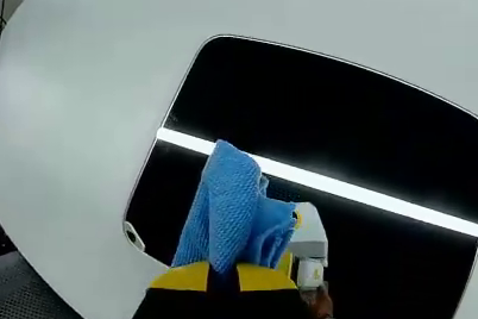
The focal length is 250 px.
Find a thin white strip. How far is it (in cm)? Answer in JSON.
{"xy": [299, 176], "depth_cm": 13.1}
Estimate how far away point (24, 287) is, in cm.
16.7
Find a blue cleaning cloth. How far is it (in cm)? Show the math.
Location: (236, 225)
Endpoints: (223, 273), (259, 168)
Span in pixels = √((259 - 223)² + (273 - 168)²) = 111 px
Real span ≈ 4.8 cm
Depth = focal length · real span / span in pixels = 250 · 4.8 / 111 = 10.8 cm
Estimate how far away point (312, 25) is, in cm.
16.1
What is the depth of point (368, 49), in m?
0.142
